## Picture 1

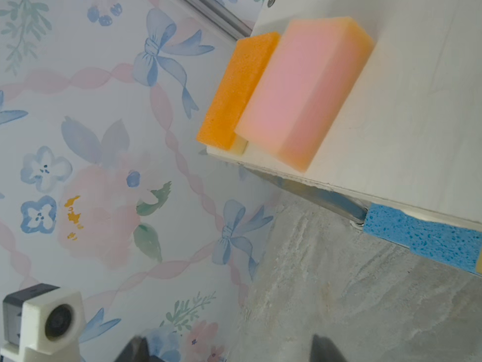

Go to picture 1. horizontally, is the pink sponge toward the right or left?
right

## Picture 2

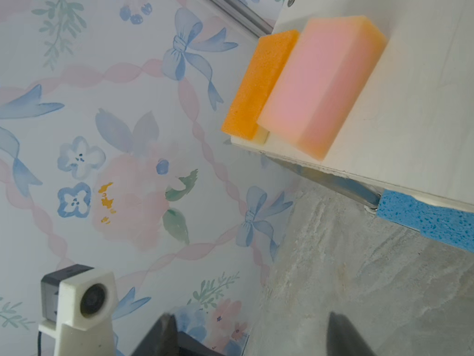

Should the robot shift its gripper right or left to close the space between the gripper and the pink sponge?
right

